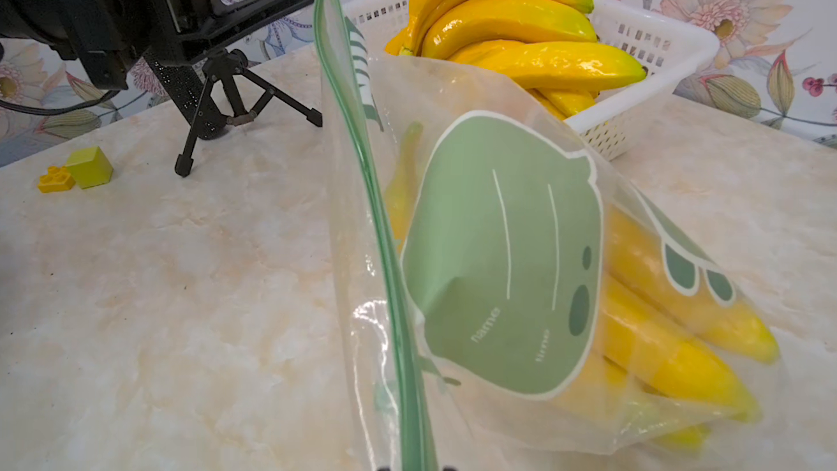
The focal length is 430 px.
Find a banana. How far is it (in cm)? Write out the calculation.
Position in the image: (516, 18)
Edges: (428, 31), (582, 15)
Size in pixels = sqrt((582 - 428)^2 + (31 - 15)^2) = 155 px
Real size: about 15.8 cm
Depth = focal length * real size / size in pixels = 430 * 15.8 / 155 = 43.8 cm
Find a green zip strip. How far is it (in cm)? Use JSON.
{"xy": [414, 438], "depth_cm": 9.0}
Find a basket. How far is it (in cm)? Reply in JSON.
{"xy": [661, 36], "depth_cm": 40.4}
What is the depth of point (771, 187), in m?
0.399
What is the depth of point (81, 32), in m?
0.178
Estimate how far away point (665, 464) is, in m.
0.252
